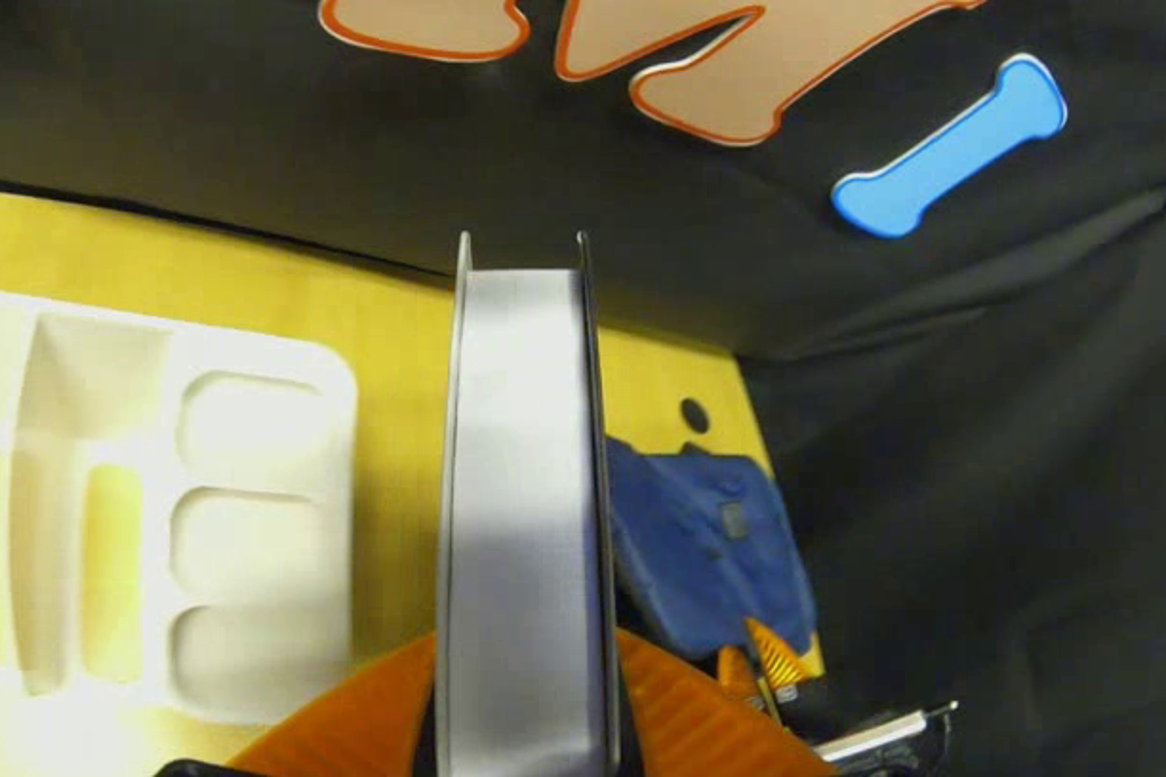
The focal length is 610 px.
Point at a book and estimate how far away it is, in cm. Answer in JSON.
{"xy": [526, 589], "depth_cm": 10.0}
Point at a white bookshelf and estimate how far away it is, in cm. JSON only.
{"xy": [61, 496], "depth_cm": 33.5}
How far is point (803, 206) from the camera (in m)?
0.46
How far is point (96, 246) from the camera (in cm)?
39.1
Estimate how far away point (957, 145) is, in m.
0.36
